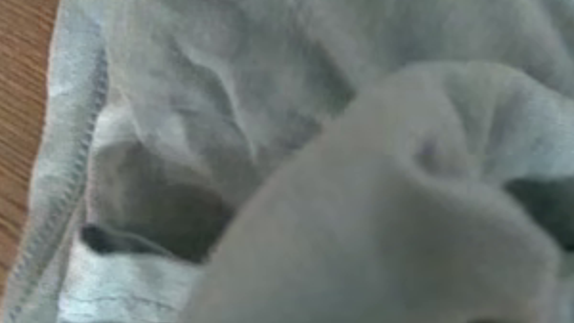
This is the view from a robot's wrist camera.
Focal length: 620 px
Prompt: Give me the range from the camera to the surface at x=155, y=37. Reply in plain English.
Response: Relative to the camera, the surface at x=155, y=37 sits at a depth of 13.2 centimeters.

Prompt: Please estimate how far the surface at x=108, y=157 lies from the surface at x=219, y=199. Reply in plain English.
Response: As the crow flies, the surface at x=108, y=157 to the surface at x=219, y=199 is 2.8 centimeters.

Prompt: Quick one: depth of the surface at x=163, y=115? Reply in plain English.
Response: By my estimate, the surface at x=163, y=115 is 13.4 centimeters from the camera.

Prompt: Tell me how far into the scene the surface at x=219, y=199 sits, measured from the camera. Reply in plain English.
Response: From the lens, the surface at x=219, y=199 is about 13.5 centimeters away.

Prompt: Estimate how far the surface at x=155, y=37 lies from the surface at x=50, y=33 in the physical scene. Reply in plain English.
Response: A string stretched from the surface at x=50, y=33 to the surface at x=155, y=37 would measure 3.6 centimeters.

